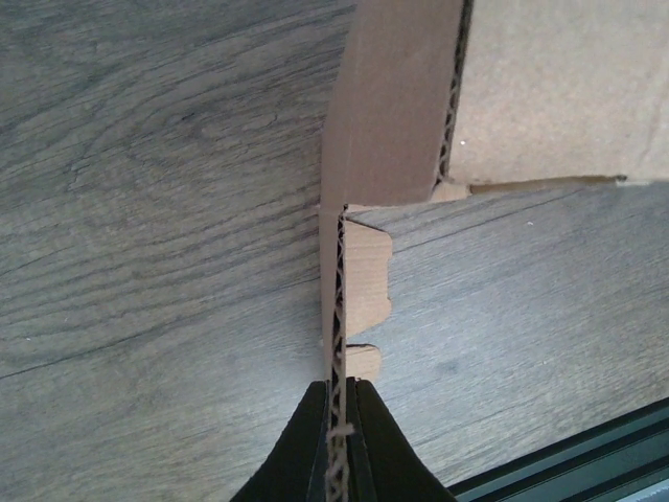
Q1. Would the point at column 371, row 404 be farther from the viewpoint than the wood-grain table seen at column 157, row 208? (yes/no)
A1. No.

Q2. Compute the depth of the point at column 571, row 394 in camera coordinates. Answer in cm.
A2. 30.3 cm.

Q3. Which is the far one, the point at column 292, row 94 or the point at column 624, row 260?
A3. The point at column 624, row 260.

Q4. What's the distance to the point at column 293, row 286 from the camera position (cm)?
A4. 26.8 cm.

